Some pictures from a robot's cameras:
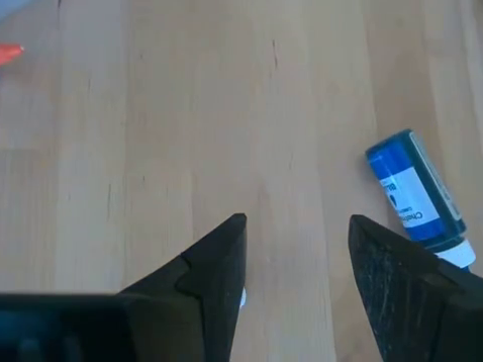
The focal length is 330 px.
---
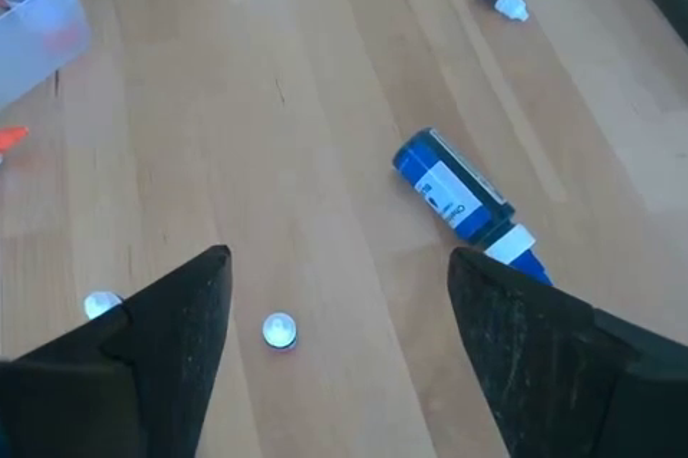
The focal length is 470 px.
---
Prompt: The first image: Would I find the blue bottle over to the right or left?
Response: right

